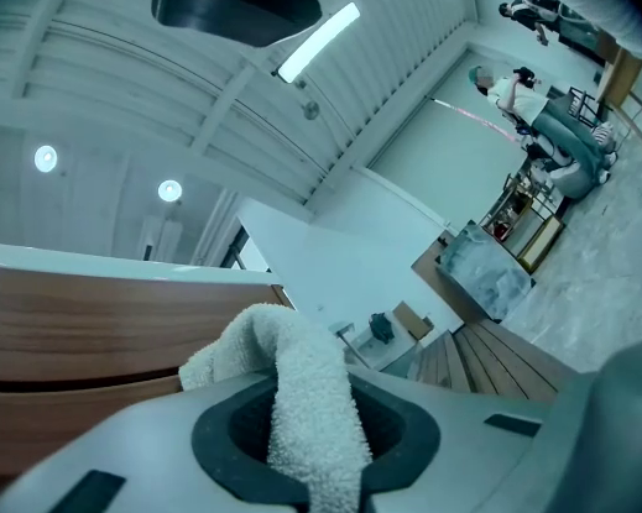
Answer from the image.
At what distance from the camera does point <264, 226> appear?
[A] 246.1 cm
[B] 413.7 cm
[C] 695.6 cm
B
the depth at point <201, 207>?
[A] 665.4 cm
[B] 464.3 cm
B
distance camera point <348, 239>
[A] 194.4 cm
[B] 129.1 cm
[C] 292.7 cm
C
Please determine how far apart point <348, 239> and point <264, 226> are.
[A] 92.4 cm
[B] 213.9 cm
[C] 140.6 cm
B
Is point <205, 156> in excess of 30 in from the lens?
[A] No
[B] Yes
B
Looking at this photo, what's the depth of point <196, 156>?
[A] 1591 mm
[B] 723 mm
A
